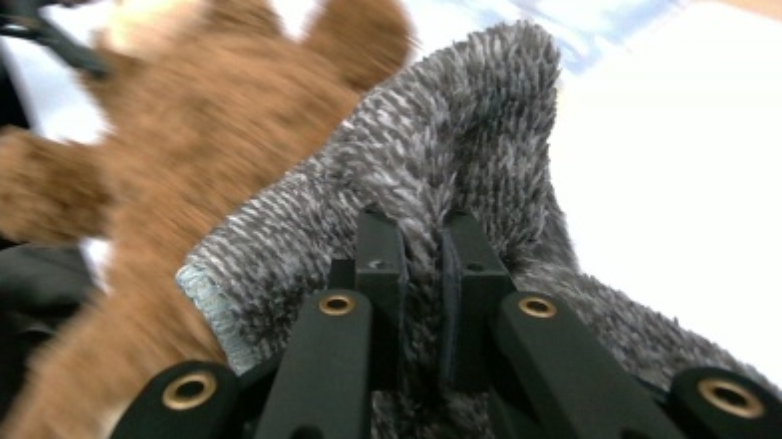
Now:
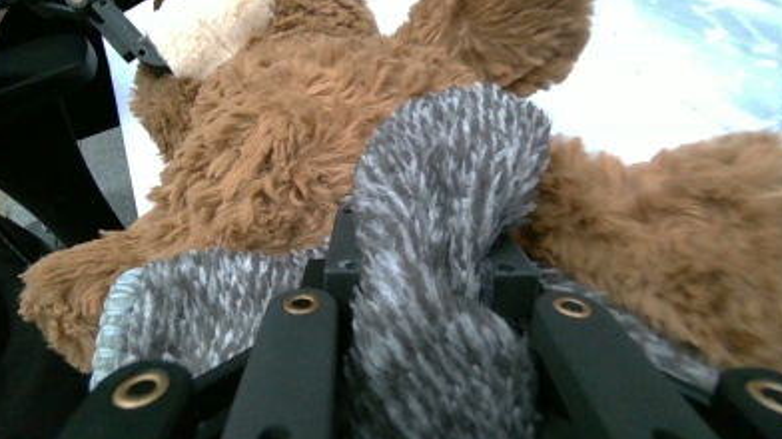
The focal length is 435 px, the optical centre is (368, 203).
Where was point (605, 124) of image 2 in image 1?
hidden
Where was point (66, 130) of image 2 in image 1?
out of view
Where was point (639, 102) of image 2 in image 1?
hidden
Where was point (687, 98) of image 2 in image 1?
hidden
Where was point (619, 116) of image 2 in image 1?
hidden
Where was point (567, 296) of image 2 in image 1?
on the gripper
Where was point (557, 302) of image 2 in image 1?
on the gripper
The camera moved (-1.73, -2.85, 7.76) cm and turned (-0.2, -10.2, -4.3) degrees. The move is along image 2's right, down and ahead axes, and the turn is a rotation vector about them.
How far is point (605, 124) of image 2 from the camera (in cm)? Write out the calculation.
In image 1: hidden, so can't triangulate
Depth by eye ~ 23.6 cm
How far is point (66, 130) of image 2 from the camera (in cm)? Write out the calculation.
In image 1: out of view, so can't triangulate
Depth by eye ~ 43.2 cm
